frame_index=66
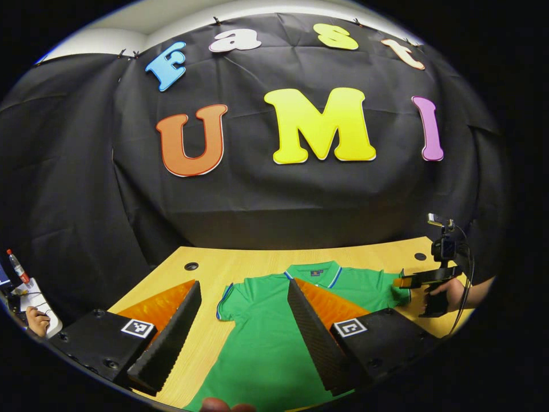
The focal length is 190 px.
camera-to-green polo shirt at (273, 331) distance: 29.2 cm
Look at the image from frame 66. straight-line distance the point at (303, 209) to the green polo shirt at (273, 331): 42.4 cm
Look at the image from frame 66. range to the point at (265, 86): 50.8 cm
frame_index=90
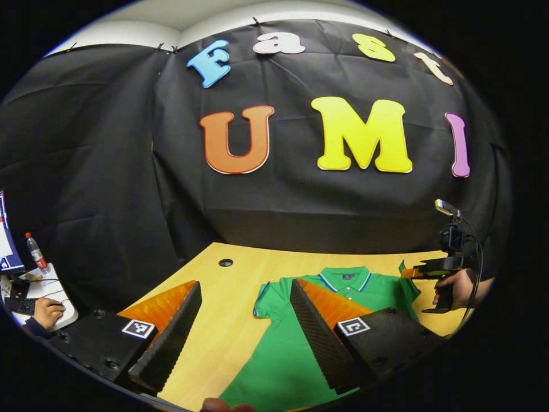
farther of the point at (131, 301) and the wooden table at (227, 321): the point at (131, 301)
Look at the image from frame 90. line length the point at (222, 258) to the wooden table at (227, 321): 30.9 cm
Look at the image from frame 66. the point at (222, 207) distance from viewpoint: 62.8 cm
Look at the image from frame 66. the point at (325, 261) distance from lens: 55.4 cm
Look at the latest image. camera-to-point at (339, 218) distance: 60.9 cm
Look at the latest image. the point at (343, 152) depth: 55.7 cm
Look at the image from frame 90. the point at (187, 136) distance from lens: 66.2 cm
